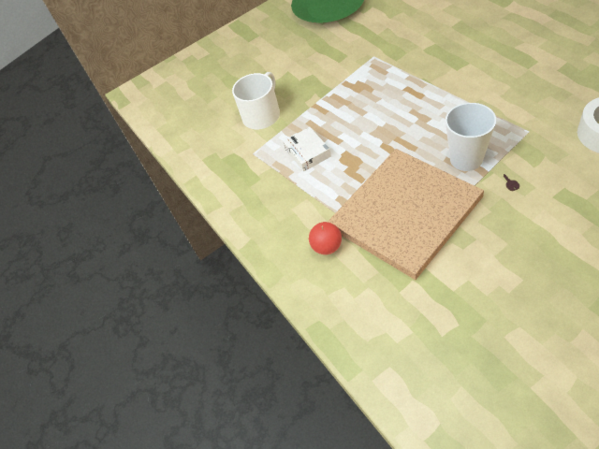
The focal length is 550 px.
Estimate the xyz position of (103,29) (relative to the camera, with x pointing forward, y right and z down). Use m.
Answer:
(1.348, -0.479, -0.477)

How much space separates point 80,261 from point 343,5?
4.726 feet

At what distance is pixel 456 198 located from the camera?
1042 mm

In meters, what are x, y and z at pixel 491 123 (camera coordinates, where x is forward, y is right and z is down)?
(1.041, 0.362, -0.189)

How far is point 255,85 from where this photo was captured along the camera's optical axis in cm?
128.7

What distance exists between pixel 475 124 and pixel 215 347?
1.202 m

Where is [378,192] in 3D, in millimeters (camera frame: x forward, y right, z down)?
(1083, 155, -63)

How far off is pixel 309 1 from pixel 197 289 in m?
1.082

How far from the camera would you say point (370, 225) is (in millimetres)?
1041

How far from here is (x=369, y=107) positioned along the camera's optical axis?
1.256m

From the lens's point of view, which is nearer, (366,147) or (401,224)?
(401,224)

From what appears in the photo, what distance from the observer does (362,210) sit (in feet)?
3.489

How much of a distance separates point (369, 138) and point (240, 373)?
0.989 metres

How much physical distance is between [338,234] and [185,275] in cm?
119.9

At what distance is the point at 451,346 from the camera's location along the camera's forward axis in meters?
0.906

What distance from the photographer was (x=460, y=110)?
1067mm

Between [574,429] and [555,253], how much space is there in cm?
30.3

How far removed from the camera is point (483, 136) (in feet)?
3.308

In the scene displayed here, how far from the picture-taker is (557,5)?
1.349 meters
